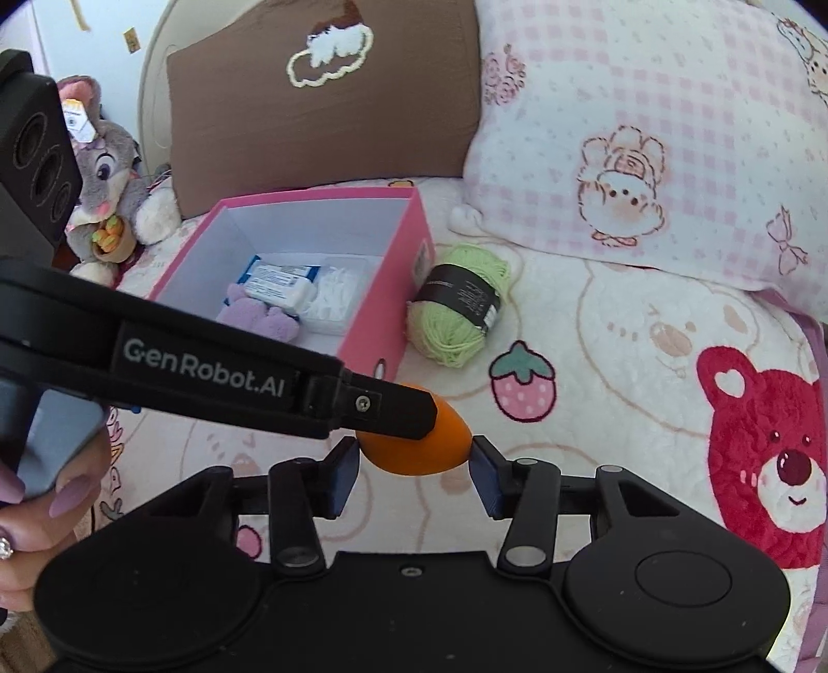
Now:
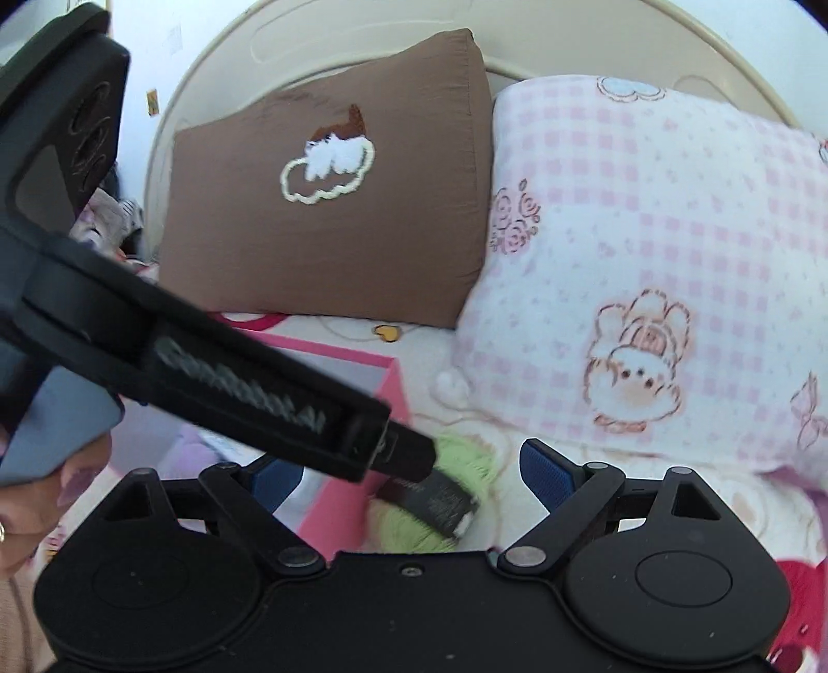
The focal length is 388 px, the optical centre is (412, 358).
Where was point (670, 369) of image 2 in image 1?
[651, 190]
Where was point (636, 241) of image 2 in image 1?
[610, 88]
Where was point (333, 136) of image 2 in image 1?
[332, 27]
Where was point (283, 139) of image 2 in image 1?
[282, 37]
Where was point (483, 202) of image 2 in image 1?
[474, 66]
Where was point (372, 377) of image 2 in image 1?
[396, 209]
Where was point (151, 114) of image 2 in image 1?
[133, 51]
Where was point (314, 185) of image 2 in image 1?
[320, 70]
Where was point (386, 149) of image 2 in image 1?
[383, 31]
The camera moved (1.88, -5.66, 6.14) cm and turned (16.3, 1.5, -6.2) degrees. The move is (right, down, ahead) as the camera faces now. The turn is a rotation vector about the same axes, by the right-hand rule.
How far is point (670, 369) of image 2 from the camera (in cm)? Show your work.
Match in image 1: (651, 190)
Lens distortion: too large to triangulate
Depth by eye ≈ 27.6 cm
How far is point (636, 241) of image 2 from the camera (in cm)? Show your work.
Match in image 1: (610, 88)
Lens distortion: too large to triangulate
Depth by eye ≈ 28.0 cm
